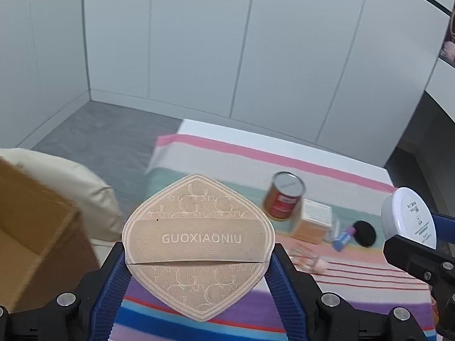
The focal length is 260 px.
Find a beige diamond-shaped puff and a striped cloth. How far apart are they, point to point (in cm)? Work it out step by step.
Beige diamond-shaped puff: pixel (199, 244), depth ≈ 11.2 cm
Striped cloth: pixel (244, 338), depth ≈ 27.7 cm
Gap in the image plane ≈ 17.5 cm
Depth gap = 27.7 - 11.2 = 16.5 cm
Straight-line distance = √(gap in the image plane² + depth gap²) = √(17.5² + 16.5²) = 24.1 cm
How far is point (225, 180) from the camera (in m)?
0.469
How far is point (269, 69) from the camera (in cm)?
109.3
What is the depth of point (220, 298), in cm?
10.3
